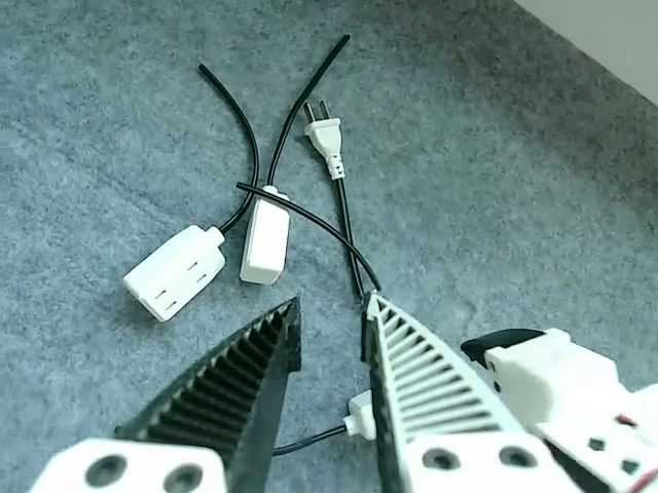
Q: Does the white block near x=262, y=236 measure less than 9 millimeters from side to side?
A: No
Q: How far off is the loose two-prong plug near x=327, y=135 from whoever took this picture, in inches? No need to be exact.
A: 12 inches
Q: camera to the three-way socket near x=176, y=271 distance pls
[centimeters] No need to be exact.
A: 24 centimeters
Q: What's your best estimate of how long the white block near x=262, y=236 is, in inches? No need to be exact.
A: 2 inches
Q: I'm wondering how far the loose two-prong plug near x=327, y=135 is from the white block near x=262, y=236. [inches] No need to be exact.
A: 3 inches
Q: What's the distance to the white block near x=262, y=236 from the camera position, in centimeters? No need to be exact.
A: 26 centimeters
